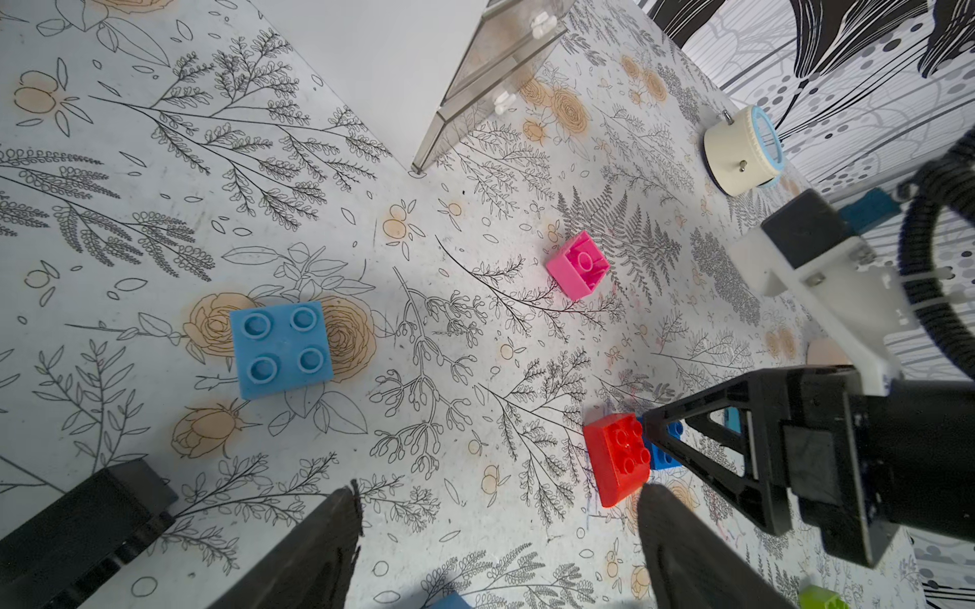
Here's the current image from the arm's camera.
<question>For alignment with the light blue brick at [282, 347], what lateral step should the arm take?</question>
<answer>It comes to 8.3 centimeters to the left.</answer>
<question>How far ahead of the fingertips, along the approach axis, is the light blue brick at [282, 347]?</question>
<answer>5.2 centimeters ahead.</answer>
